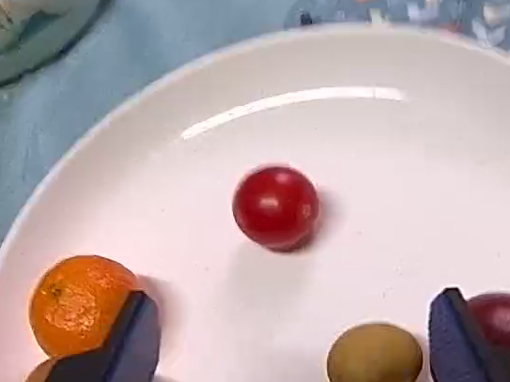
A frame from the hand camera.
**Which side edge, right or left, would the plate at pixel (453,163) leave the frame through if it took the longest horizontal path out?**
Left

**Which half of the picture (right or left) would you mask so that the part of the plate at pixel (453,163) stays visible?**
Left

